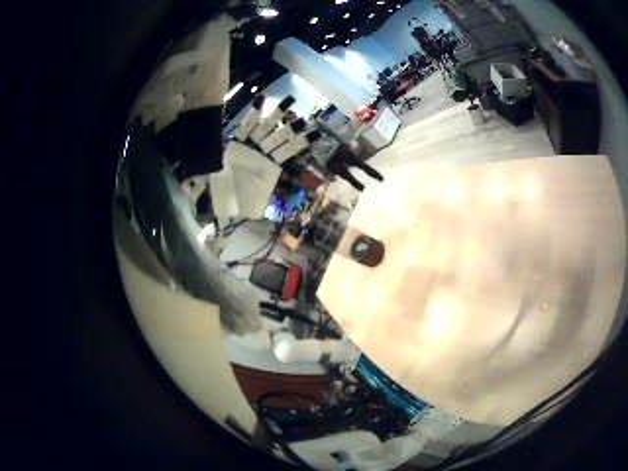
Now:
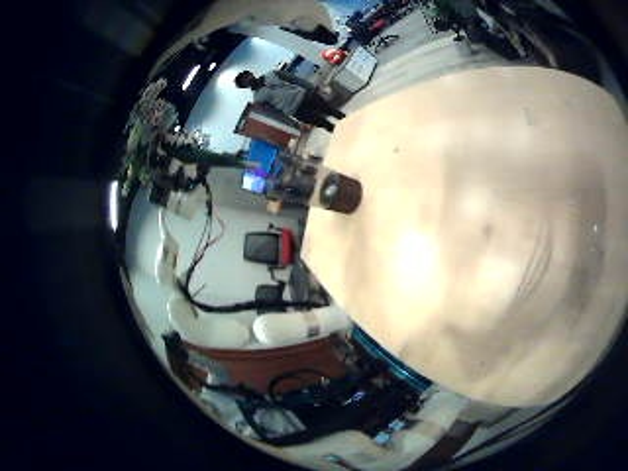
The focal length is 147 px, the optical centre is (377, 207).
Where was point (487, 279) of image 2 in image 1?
[468, 323]
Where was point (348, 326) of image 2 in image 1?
[354, 358]
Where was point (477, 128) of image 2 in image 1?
[473, 218]
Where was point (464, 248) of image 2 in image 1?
[454, 301]
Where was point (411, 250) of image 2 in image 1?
[418, 300]
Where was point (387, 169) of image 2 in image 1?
[406, 239]
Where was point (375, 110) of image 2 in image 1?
[400, 187]
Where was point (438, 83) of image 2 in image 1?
[450, 174]
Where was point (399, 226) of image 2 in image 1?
[411, 283]
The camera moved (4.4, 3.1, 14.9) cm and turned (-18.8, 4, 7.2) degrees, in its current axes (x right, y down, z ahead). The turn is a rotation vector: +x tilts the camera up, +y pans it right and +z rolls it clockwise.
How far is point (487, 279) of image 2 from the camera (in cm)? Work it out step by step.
Same point in image 1: (468, 323)
Lens distortion: too large to triangulate
Estimated depth ≈ 18.6 cm
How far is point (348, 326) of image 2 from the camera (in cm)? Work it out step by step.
Same point in image 1: (354, 358)
Lens distortion: too large to triangulate
Estimated depth ≈ 42.0 cm
